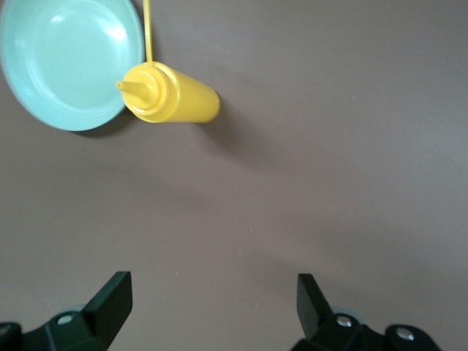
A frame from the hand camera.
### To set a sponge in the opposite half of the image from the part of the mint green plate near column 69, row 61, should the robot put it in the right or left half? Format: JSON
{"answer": "right"}

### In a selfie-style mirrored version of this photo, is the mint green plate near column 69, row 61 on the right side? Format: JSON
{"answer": "yes"}

